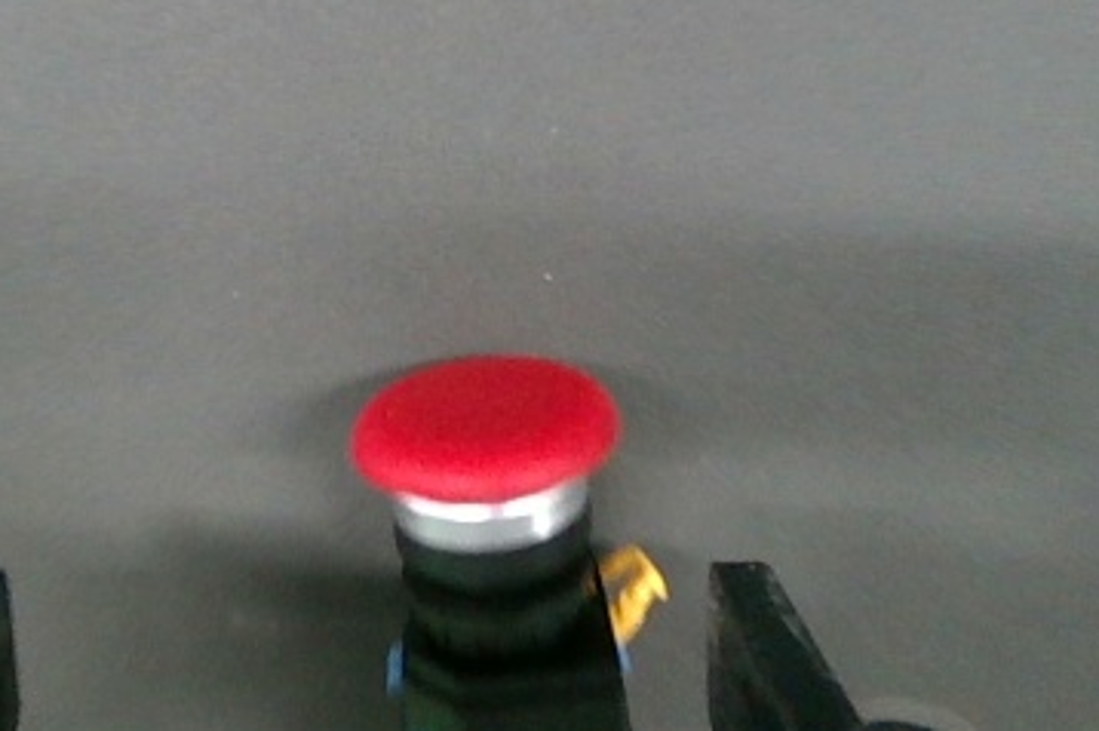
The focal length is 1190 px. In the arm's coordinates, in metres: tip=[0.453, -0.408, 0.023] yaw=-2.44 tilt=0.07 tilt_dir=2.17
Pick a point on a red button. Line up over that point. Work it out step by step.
Red button: pixel (489, 588)
Where the gripper would land: (375, 559)
Error right in the image ≈ 0.017 m
Error up in the image ≈ 0.004 m
Image right, in the arm's axes = (cos(yaw), sin(yaw)) = (cos(-2.44), sin(-2.44)) = (-0.764, -0.645)
Image up, in the arm's axes = (-sin(yaw), cos(yaw)) = (0.645, -0.764)
Move = error right × image right + error up × image up = 0.017 × (-0.764, -0.645) + 0.004 × (0.645, -0.764) = (-0.010, -0.014) m
Goal = tip + move = (0.453, -0.408) + (-0.010, -0.014) = (0.443, -0.422) m
Length of the move = √((-0.010)² + (-0.014)²) = 0.017 m
Lined up before the move (within 0.02 m)? 0.017 < 0.02, so yes
